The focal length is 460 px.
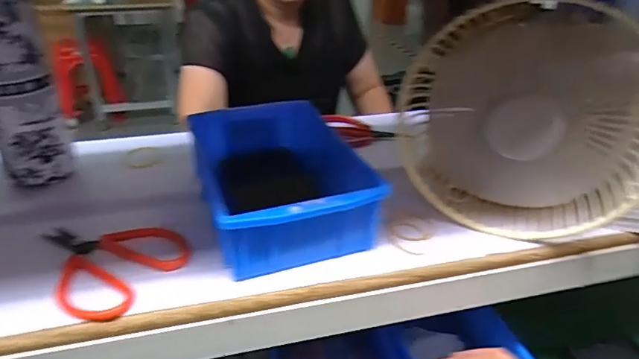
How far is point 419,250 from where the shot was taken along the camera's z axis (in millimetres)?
387

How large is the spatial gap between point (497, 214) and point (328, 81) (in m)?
0.677

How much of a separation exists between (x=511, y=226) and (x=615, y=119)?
0.118 metres

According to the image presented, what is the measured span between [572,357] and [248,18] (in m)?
0.767

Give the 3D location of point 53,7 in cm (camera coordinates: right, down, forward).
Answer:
(-127.9, -82.8, 222.6)

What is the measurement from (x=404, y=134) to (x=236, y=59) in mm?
571

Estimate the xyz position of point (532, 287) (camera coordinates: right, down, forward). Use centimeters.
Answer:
(18.9, 9.5, 41.1)

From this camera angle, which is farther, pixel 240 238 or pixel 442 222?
pixel 442 222

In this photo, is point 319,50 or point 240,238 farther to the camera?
point 319,50

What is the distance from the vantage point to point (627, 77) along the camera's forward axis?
343 millimetres

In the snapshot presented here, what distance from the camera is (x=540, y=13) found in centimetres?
34.6

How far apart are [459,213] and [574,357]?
29.4 cm

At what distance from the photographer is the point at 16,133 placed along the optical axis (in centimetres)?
42.3

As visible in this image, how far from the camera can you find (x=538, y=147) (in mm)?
360

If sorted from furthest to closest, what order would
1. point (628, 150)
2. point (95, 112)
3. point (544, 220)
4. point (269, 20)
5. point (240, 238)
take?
point (95, 112)
point (269, 20)
point (544, 220)
point (628, 150)
point (240, 238)

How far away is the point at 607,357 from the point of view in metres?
0.551

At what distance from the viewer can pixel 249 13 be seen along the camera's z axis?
0.899 metres

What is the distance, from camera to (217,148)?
1.522 ft

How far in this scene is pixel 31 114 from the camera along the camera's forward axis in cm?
42.1

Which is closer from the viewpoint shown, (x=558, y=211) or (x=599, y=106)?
(x=599, y=106)

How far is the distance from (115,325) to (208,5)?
0.690 meters

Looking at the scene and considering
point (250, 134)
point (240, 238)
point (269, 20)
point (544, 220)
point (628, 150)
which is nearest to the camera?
point (240, 238)

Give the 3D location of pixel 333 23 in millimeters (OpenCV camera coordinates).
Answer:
(29, -333, 990)
